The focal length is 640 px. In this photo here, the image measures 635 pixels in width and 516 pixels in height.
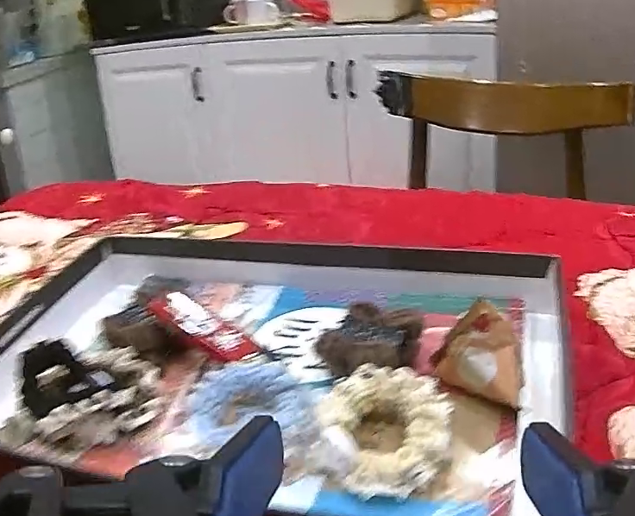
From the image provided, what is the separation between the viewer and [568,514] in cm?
9.1

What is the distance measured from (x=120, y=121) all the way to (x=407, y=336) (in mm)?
2028

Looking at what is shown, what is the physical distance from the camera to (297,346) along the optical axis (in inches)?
14.67

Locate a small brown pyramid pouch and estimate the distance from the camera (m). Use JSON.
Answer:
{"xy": [484, 362], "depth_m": 0.295}

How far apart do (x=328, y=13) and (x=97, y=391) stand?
175.0 centimetres

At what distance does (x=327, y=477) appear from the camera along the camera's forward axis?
0.277 m

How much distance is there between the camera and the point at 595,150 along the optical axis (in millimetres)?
1309

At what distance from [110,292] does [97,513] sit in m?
0.391

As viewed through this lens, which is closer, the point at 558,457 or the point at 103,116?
the point at 558,457

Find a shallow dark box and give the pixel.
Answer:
[548, 332]

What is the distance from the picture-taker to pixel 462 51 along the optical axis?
1651mm

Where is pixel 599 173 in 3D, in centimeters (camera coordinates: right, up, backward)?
(62.2, 19.4, -132.9)

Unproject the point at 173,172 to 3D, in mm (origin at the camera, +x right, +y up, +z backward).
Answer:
(-495, 292, -2155)

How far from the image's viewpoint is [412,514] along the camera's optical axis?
0.818 feet

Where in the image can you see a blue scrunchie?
(243,400)

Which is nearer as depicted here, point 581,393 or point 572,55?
point 581,393

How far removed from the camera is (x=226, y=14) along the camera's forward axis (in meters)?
2.001

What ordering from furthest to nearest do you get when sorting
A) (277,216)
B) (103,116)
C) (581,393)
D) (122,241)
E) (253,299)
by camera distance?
(103,116) > (277,216) > (122,241) > (253,299) > (581,393)

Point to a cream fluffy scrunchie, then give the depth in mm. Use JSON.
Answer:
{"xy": [386, 426], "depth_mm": 294}

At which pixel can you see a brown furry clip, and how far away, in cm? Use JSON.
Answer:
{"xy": [362, 335], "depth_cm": 32.4}

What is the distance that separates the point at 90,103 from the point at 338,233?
2027 mm

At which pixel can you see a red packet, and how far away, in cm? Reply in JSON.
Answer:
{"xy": [203, 322], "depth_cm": 35.4}

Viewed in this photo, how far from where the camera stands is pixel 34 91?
202.3 centimetres
